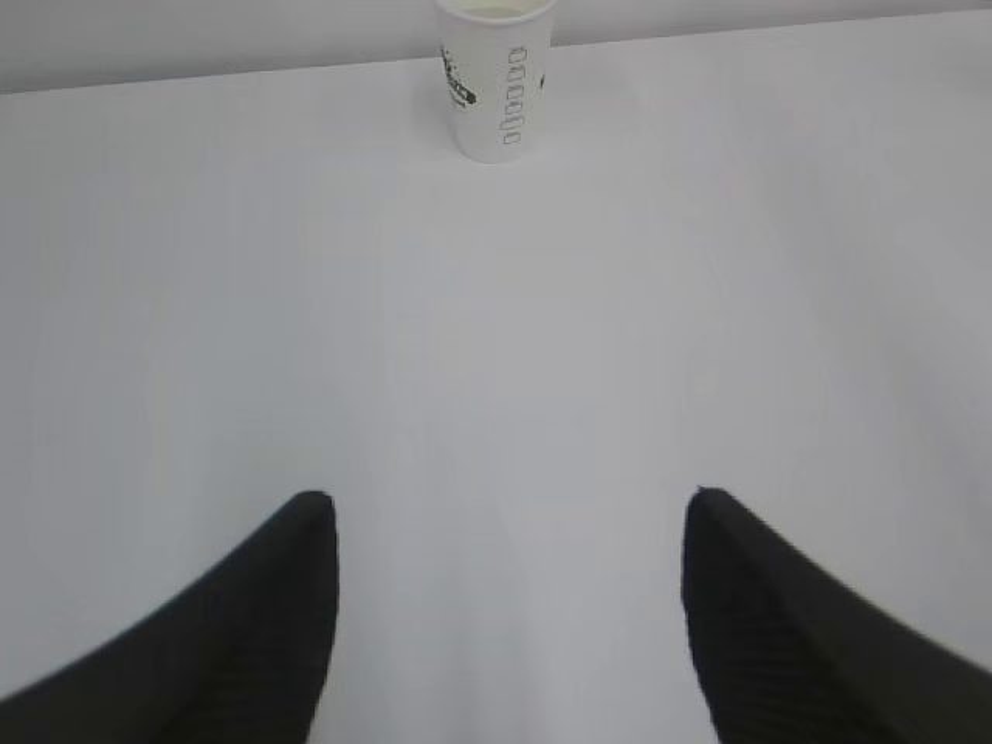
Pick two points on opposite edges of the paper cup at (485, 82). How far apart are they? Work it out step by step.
Actual span: about 6.6 cm
Opposite edges: (445, 82), (544, 82)
Span in pixels = 544 - 445 = 99 px
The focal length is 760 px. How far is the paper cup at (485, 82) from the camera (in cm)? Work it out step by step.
Depth = focal length * actual span / span in pixels = 760 * 6.6 / 99 = 50.7 cm
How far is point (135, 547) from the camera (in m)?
0.376
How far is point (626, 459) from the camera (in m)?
0.400
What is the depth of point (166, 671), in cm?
7.2
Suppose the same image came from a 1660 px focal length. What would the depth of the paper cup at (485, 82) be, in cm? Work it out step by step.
Depth = focal length * actual span / span in pixels = 1660 * 6.6 / 99 = 110.7 cm
